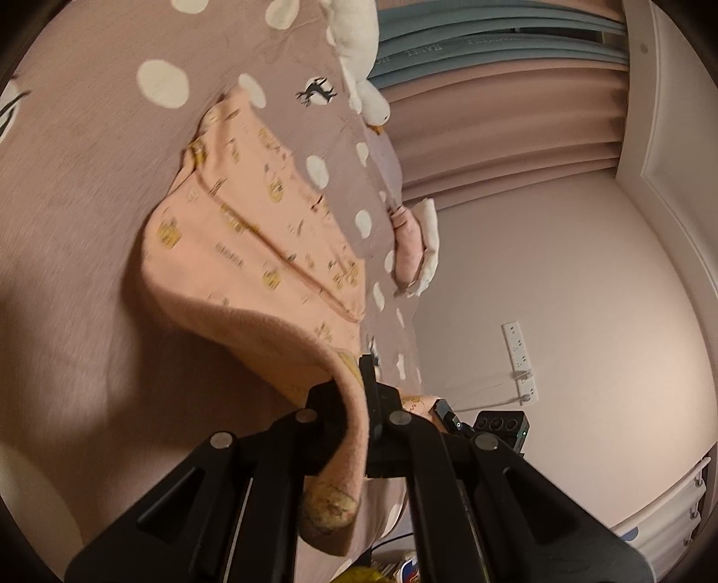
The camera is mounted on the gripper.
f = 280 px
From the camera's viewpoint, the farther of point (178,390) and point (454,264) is point (454,264).
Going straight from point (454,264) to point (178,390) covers 1.55 m.
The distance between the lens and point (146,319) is 0.13 m.
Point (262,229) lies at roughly 0.27 m from the camera.
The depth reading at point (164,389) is 0.13 m.
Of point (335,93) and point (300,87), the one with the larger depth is point (335,93).
